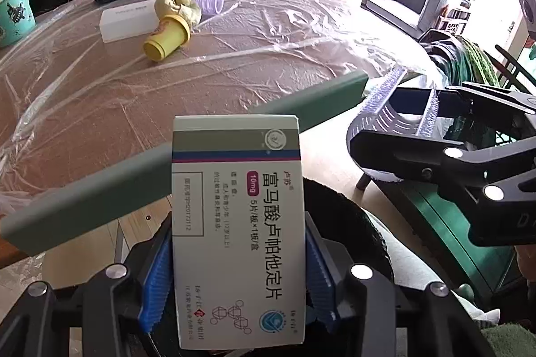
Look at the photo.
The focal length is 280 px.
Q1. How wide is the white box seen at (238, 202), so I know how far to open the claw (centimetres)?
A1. 4.9 centimetres

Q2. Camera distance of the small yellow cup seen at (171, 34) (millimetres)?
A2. 237 millimetres

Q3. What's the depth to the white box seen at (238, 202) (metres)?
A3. 0.099 metres

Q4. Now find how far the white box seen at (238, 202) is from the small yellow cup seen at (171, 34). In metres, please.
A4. 0.199 metres

